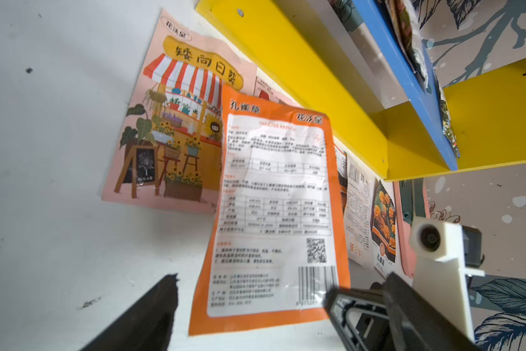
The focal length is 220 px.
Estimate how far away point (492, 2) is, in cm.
49.4
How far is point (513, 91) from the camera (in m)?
0.41
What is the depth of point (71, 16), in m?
0.16
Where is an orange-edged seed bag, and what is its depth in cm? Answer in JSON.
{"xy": [275, 259], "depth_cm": 14.8}
